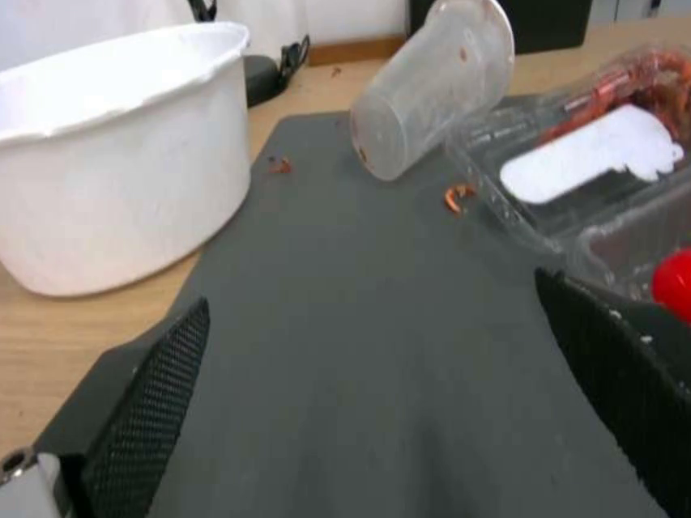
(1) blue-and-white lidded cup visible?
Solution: no
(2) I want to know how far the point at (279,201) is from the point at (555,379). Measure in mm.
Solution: 219 millimeters
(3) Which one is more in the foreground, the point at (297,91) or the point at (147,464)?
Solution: the point at (147,464)
